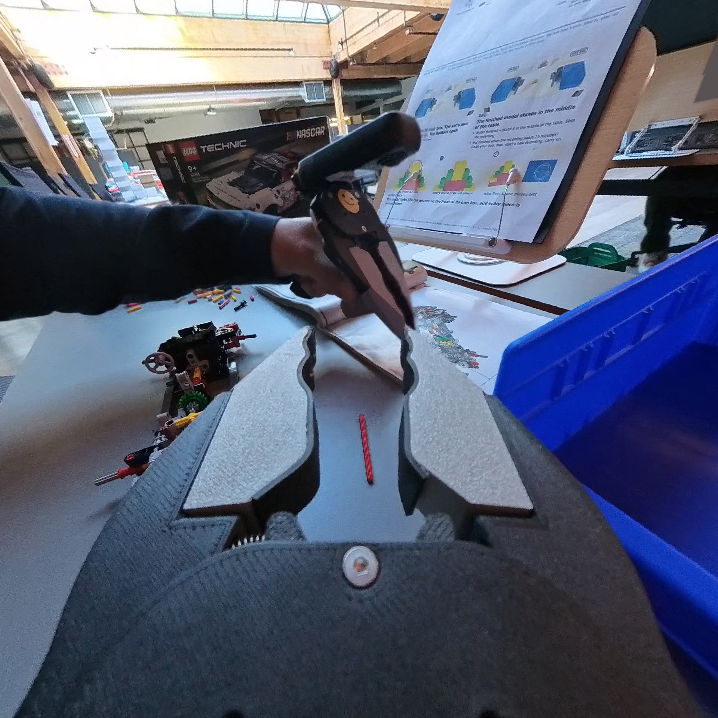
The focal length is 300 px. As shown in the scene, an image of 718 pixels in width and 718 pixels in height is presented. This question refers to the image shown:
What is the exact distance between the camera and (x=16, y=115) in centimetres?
341.9

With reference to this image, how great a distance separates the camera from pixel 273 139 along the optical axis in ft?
2.442

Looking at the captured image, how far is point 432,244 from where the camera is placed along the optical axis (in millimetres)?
455

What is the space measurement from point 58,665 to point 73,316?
72.0cm

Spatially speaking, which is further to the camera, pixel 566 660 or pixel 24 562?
pixel 24 562

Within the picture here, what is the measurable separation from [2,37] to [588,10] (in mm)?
7032

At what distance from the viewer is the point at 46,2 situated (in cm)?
419.1

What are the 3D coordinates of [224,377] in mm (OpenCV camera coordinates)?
(-149, 21, 333)

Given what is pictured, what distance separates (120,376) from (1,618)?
0.816 ft

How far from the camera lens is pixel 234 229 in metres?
0.317

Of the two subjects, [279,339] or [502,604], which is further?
[279,339]

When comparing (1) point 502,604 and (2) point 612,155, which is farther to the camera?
(2) point 612,155

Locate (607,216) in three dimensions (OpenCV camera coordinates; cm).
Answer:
(246.4, -141.3, 299.2)

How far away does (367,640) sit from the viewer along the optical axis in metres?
0.042

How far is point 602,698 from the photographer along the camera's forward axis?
0.038 m

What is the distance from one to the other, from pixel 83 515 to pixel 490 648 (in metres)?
0.283

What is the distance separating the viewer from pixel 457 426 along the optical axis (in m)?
0.082

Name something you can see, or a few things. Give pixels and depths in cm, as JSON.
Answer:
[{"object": "booklet", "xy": [505, 330], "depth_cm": 33.6}, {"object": "partly built brick vehicle", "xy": [194, 349], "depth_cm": 31.3}, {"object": "blue bin", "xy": [621, 388], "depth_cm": 23.3}, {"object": "thin red axle", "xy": [365, 448], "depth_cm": 22.6}, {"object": "wooden stand", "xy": [615, 119], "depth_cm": 30.6}]
